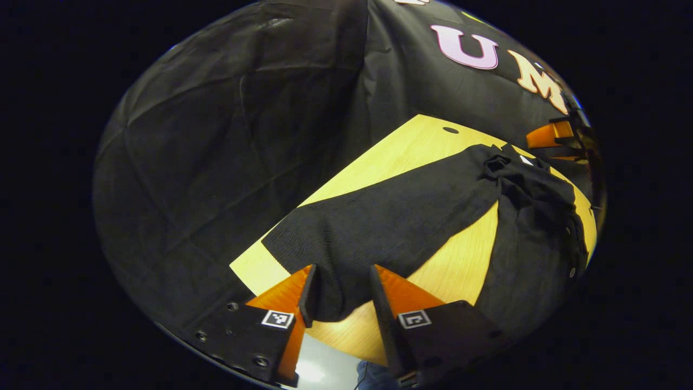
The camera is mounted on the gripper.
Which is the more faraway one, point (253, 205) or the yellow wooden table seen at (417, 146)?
Point (253, 205).
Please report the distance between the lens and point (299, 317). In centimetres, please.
6.3 cm.
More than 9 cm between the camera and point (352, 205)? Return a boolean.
True
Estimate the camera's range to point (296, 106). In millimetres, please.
414 mm.
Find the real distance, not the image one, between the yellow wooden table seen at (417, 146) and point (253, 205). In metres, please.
0.450 m.
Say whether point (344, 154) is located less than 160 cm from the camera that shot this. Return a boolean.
True
